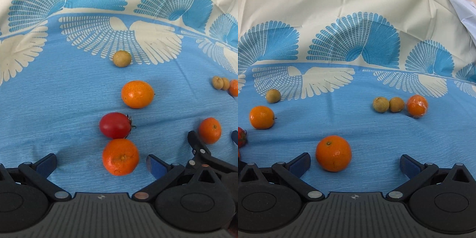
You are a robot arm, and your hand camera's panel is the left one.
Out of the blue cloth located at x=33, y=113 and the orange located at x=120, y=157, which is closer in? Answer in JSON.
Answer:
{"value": "orange"}
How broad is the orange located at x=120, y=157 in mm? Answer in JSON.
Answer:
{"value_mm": 35}
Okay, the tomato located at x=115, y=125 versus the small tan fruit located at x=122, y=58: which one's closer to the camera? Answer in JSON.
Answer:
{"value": "tomato"}
